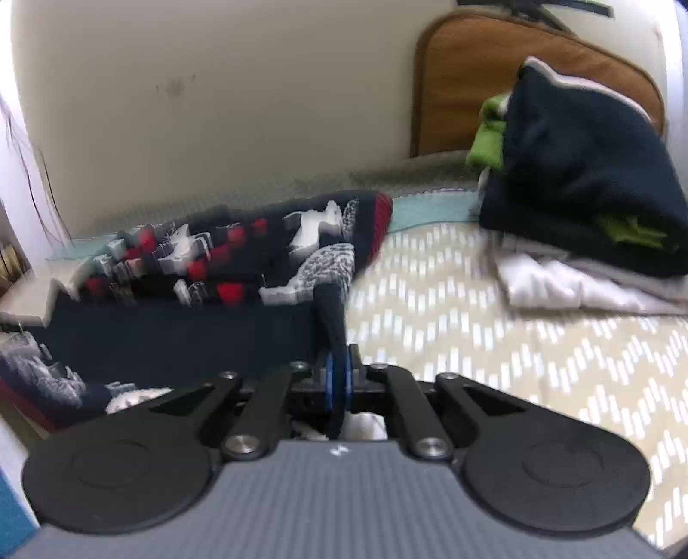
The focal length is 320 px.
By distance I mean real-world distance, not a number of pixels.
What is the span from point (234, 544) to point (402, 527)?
0.087 ft

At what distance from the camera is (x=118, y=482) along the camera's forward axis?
0.133 feet

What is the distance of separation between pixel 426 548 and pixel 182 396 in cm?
7.2

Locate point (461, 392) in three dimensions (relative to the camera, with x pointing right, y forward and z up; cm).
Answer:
(3.0, 8.0, -2.7)

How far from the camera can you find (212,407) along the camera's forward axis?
0.07m

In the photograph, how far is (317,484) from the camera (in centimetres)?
5.1

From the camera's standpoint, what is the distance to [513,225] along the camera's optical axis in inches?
7.74

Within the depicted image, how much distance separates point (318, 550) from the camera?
36mm

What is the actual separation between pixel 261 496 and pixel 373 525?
0.067 ft

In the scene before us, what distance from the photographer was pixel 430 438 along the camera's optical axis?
0.206 ft

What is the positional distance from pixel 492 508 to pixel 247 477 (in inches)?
1.77

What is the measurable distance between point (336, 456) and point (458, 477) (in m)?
0.03

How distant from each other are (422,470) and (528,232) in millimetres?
191

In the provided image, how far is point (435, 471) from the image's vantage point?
0.175 feet

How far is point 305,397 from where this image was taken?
3.65 inches

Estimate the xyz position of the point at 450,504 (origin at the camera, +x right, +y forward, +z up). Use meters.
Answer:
(0.017, 0.045, -0.037)

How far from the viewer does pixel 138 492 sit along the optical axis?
0.131ft

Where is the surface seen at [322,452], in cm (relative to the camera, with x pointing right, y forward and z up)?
(-0.6, 6.0, -3.3)
